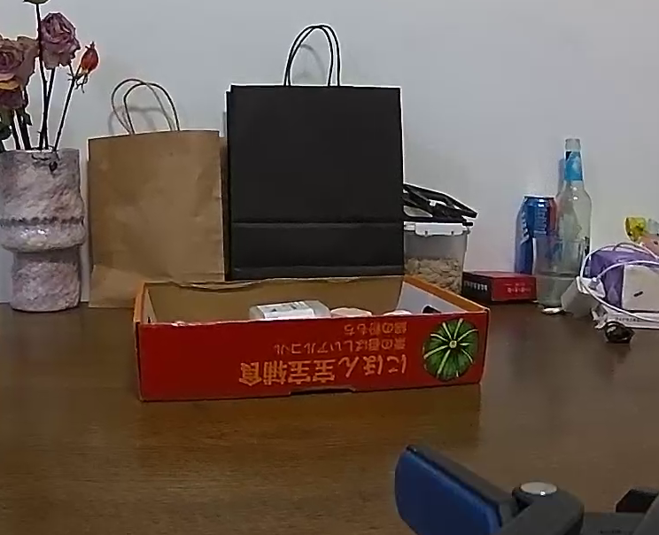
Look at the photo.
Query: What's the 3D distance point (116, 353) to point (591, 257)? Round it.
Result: 70 cm
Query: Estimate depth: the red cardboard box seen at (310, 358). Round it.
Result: 57 cm
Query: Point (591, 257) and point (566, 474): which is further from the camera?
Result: point (591, 257)
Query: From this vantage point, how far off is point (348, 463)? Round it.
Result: 45 cm
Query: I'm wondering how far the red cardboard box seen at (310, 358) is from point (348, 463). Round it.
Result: 14 cm
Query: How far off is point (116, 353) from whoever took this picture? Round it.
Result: 69 cm
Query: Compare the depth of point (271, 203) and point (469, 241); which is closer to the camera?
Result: point (271, 203)
